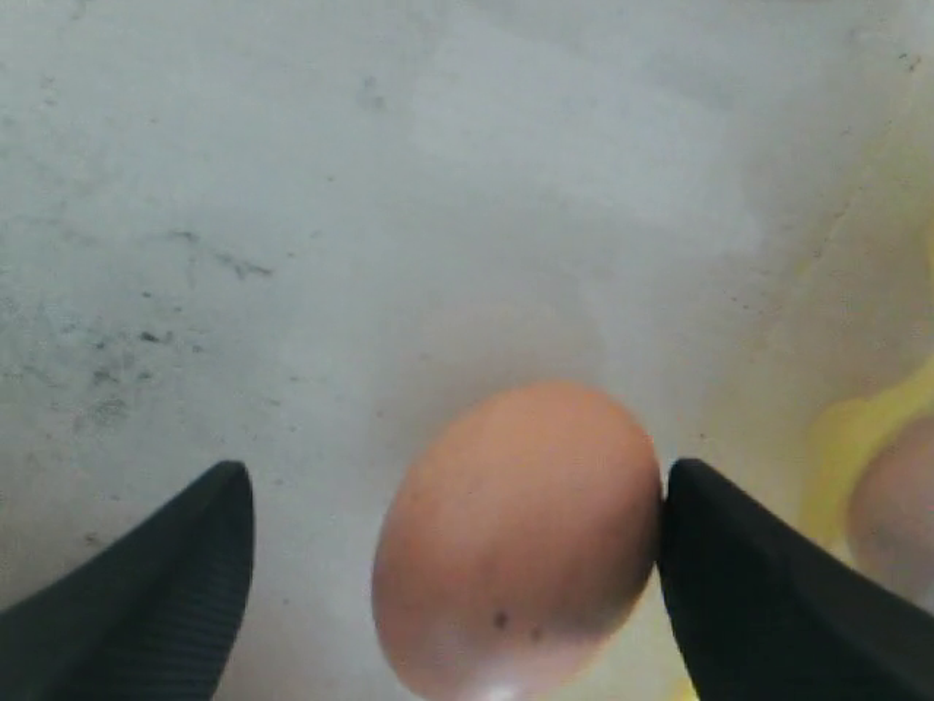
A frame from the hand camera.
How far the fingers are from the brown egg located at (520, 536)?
I estimate 0.019 m.
